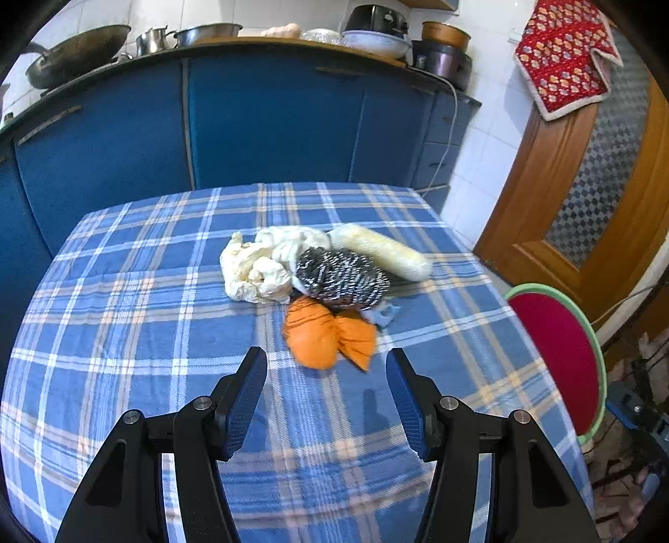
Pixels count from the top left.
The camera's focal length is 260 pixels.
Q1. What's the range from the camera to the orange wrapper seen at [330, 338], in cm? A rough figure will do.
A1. Roughly 16 centimeters from the viewpoint.

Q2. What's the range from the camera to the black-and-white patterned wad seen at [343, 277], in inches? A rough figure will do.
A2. Roughly 7 inches.

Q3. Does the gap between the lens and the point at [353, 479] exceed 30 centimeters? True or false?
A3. false

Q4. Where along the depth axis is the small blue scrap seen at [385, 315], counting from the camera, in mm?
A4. I'd estimate 195 millimeters.

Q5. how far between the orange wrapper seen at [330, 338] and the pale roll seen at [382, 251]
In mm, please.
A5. Around 73 millimeters, point to point.

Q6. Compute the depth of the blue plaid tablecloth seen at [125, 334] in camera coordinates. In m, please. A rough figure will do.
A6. About 0.16 meters from the camera.

